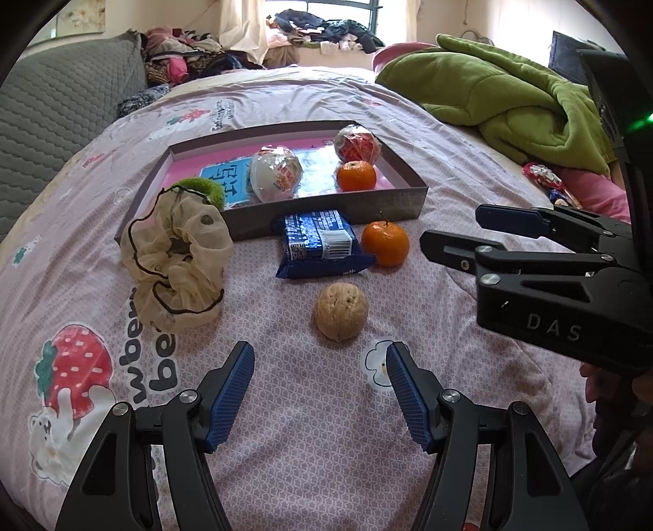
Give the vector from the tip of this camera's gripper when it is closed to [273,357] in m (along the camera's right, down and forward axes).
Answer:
(-0.029, 0.011, 0.012)

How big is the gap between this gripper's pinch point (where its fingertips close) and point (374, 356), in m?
0.04

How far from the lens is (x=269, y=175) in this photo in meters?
0.20

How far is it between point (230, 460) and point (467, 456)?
11.8cm

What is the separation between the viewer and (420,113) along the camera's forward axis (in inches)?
18.19

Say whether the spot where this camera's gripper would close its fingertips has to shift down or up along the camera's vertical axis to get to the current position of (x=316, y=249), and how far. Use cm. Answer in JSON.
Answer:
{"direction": "up", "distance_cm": 5.5}

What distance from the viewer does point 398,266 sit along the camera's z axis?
0.19 m

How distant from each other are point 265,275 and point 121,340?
0.408 feet

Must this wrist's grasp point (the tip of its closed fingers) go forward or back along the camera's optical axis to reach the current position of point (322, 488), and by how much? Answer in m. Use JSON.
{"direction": "back", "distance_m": 0.033}

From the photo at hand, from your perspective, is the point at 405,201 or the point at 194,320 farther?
the point at 405,201

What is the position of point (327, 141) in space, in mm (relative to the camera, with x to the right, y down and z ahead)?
(7, -211, 343)

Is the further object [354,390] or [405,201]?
[405,201]

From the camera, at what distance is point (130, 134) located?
0.42 meters

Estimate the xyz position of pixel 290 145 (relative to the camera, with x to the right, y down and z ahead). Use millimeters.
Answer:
(-48, -199, 333)

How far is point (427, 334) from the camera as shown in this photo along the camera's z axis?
0.16m

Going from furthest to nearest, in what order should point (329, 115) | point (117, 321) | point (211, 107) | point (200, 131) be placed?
point (211, 107)
point (329, 115)
point (200, 131)
point (117, 321)

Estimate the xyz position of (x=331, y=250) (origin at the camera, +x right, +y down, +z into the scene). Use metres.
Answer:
(0.006, -0.019, 0.167)

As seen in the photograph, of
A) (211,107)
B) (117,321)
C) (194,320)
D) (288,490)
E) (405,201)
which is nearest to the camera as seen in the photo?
(288,490)

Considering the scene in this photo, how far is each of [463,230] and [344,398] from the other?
20.1 centimetres

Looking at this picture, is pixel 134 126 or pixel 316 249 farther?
pixel 134 126

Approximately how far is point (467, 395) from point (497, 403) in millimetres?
28

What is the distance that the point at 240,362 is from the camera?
3.94 inches

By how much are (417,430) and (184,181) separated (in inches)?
11.34

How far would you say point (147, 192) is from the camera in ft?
0.77

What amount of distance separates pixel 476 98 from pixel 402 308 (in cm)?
64.2

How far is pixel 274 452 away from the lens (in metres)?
0.11

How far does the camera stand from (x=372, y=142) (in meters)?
0.25
